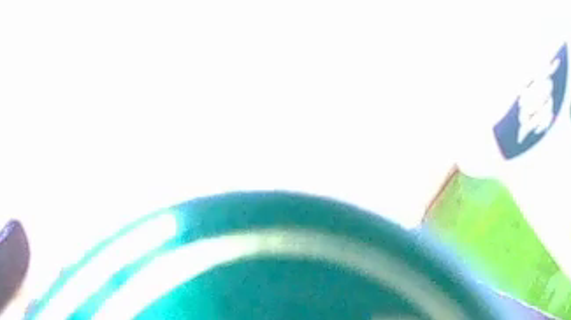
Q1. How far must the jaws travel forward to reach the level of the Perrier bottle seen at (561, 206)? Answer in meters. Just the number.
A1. 0.013

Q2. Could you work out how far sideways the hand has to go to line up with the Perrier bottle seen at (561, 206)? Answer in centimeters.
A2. 8.3 to the right

